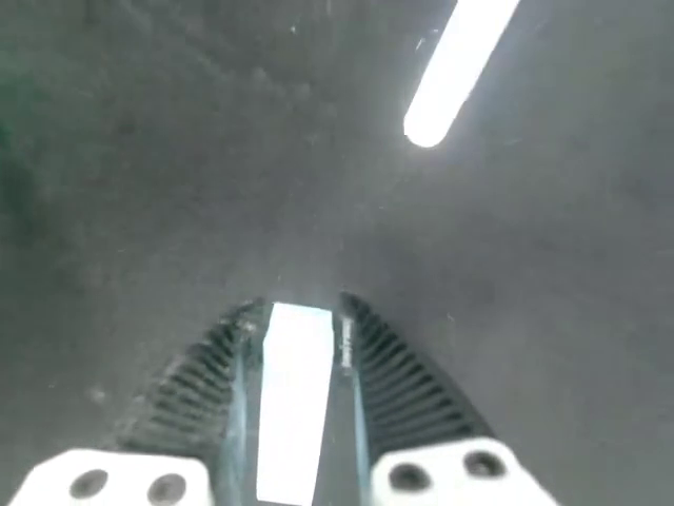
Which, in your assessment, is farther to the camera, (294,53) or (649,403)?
(649,403)

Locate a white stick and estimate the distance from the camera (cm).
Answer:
(457, 69), 13.8 cm

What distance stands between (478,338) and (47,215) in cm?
15.2

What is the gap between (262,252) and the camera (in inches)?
6.28

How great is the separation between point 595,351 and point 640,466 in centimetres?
6.7

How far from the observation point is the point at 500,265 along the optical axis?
0.164 meters

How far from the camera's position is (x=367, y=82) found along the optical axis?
0.139 m

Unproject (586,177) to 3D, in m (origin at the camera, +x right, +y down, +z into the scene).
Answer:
(0.081, -0.022, 0.152)

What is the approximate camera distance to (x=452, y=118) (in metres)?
0.144

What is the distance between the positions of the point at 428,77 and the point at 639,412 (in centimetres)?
15.7

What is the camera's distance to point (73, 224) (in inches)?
6.06

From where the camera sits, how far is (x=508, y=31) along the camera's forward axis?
0.135 metres

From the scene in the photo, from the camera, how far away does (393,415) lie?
89 millimetres

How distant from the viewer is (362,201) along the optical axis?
154 millimetres

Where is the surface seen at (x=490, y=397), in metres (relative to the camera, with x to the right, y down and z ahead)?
(0.062, 0.058, 0.185)

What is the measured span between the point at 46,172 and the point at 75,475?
10.5cm
